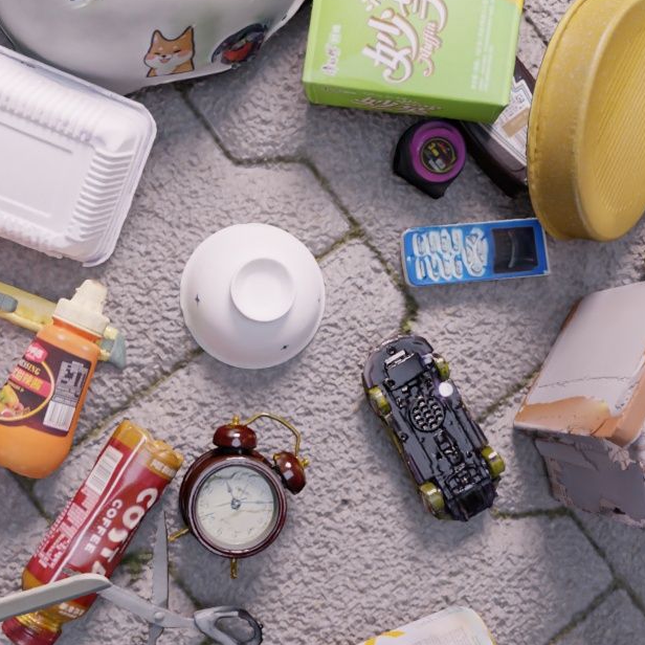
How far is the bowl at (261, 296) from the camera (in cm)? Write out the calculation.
Endpoints: (252, 222), (252, 369)
Actual span ≈ 11.4 cm
Span in the image = 369 - 222 = 147 px
Focal length ≈ 960 px
Depth = focal length × actual span / span in the image = 960 × 11.4 / 147 = 74.4 cm
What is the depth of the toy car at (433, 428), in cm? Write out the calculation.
Endpoints: (384, 342), (482, 511)
Actual span ≈ 15.6 cm
Span in the image = √((482 - 384)² + (511 - 342)²) = 195 px
Depth = focal length × actual span / span in the image = 960 × 15.6 / 195 = 76.8 cm
